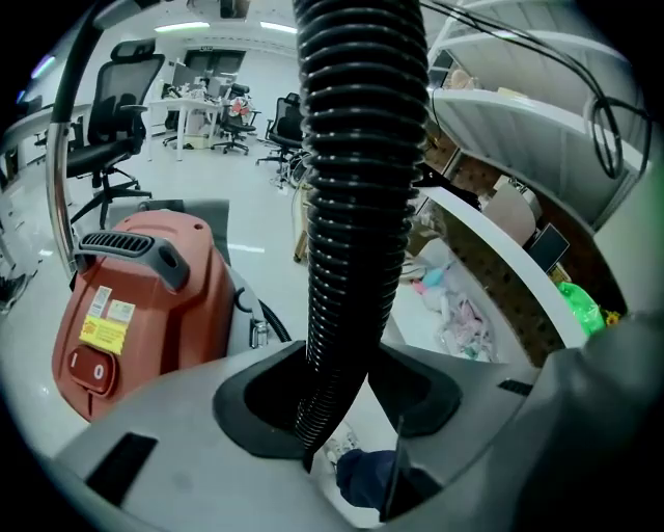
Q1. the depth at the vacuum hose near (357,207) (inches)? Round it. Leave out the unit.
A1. 2

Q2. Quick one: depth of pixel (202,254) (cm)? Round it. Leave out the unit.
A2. 15

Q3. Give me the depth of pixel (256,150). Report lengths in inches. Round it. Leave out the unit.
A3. 101

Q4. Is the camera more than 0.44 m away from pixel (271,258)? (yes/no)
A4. Yes

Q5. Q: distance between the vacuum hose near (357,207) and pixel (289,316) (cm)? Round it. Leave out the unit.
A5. 61

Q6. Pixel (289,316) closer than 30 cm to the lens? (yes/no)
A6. No

